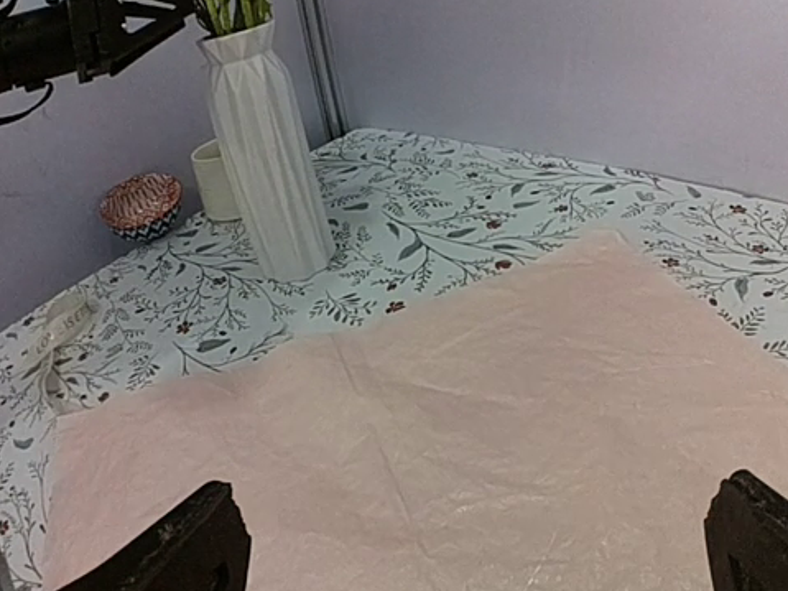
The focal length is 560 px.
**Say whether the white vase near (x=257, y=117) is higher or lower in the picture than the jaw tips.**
higher

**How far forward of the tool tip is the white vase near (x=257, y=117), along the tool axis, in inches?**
15.0 in

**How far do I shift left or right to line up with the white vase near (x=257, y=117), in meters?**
left 0.179 m

